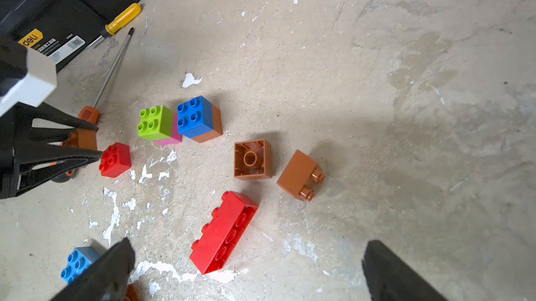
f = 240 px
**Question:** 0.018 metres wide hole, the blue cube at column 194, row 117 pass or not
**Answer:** no

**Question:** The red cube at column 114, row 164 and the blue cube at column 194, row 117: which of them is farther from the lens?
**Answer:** the red cube

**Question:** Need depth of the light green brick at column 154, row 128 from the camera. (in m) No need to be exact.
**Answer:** 0.26 metres

